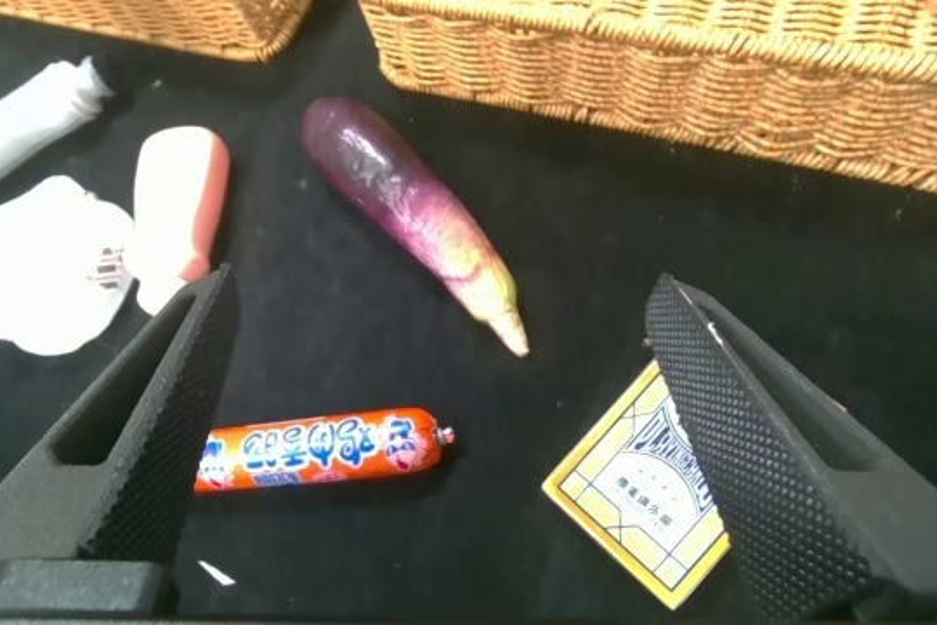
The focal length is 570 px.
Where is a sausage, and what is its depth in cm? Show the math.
Pixel: (318, 453)
Endpoints: (319, 418), (327, 483)
Size in pixels = √((327 - 319)² + (483 - 418)²) = 65 px
Real size ≈ 2.8 cm
Depth = focal length × real size / size in pixels = 570 × 2.8 / 65 = 24.6 cm
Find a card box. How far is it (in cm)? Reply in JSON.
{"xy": [639, 486], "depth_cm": 20.6}
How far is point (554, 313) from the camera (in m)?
0.255
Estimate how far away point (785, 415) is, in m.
0.081
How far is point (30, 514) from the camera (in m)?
0.071
